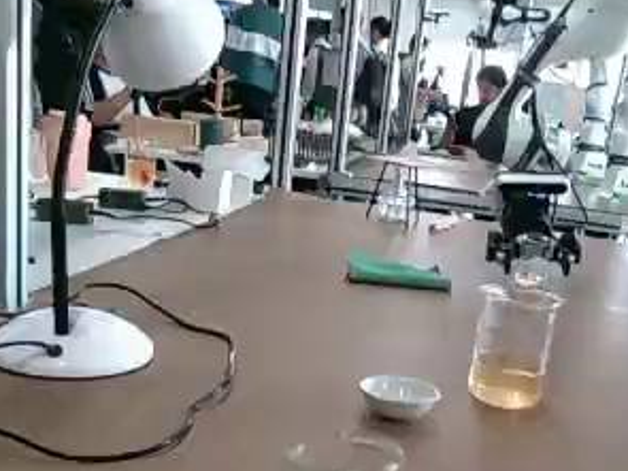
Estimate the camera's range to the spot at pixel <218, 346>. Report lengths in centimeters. 81.4cm.
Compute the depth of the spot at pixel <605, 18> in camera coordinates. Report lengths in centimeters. 131.5cm.
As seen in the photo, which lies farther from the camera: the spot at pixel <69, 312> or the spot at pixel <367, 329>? The spot at pixel <367, 329>.
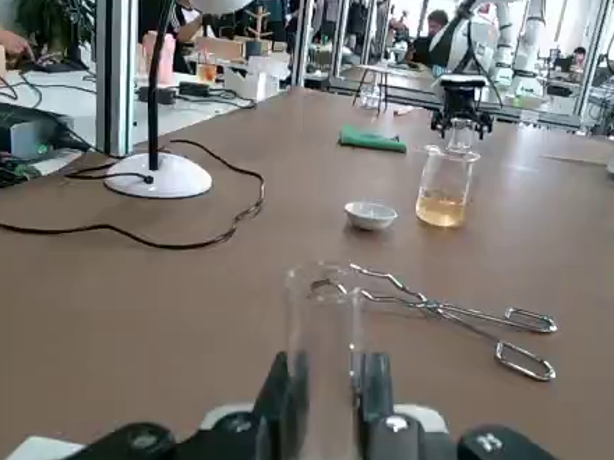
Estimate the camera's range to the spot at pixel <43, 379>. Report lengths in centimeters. 36.5cm.
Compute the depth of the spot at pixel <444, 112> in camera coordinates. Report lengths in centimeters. 103.2cm.
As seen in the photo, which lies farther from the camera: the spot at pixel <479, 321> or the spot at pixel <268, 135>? The spot at pixel <268, 135>.
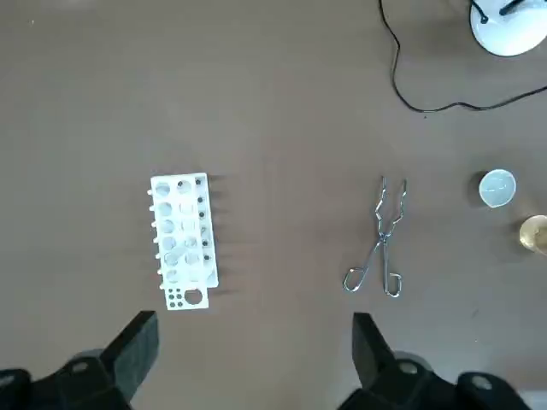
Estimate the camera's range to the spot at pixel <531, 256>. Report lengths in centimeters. 63.0cm.
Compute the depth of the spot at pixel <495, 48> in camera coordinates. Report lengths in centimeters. 56.6cm.
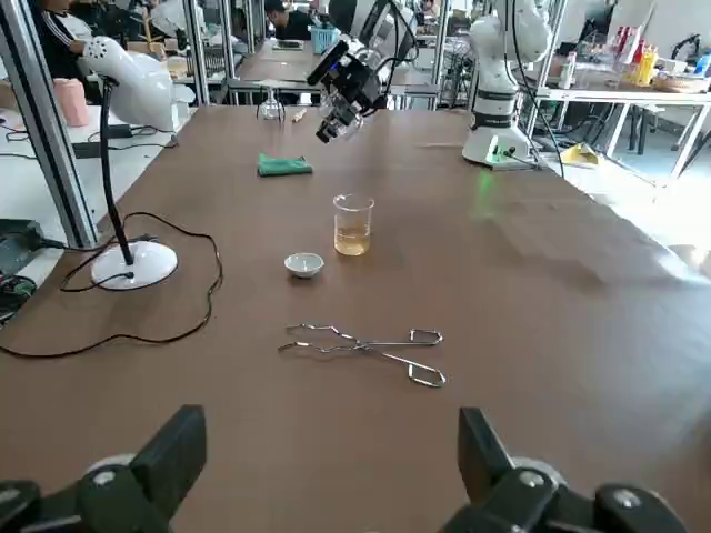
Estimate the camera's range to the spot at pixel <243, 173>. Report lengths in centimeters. 116.3cm.
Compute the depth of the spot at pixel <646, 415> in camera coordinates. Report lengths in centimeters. 53.2cm.
